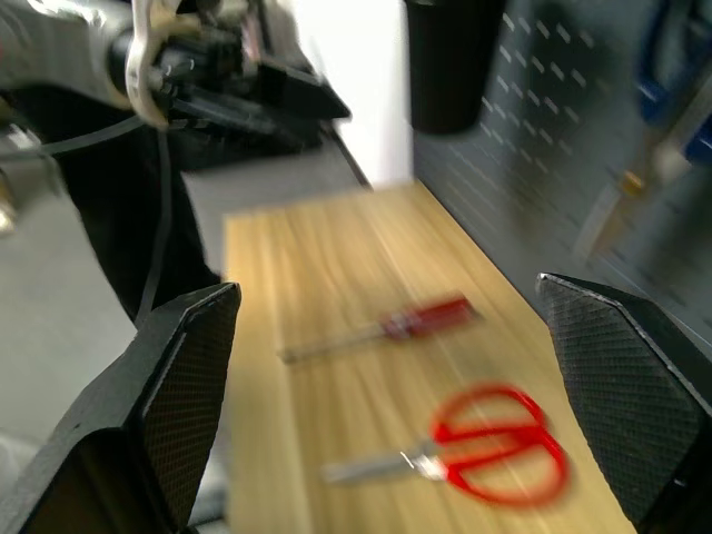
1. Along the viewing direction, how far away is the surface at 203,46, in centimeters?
about 25.2 centimeters
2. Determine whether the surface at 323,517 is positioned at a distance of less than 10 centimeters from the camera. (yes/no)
no
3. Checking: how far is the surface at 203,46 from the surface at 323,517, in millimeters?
about 297 millimeters
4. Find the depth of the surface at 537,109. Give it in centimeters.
about 33.6 centimeters
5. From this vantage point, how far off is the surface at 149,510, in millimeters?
about 64 millimeters
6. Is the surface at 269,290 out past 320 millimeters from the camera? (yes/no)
yes
